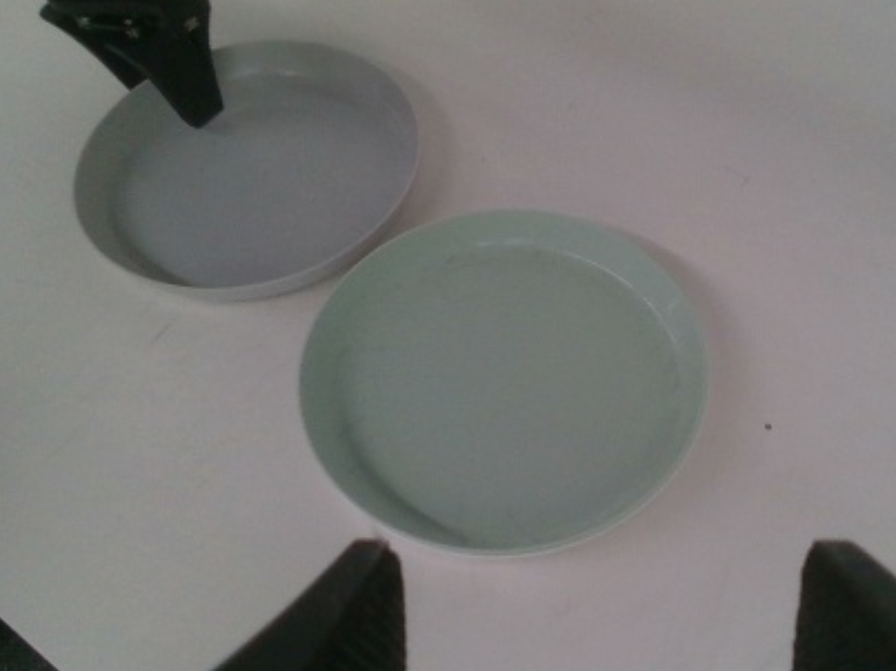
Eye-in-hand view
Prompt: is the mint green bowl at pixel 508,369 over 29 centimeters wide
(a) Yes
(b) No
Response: b

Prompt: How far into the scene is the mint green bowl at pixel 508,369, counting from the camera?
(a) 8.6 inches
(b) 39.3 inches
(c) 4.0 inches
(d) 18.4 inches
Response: d

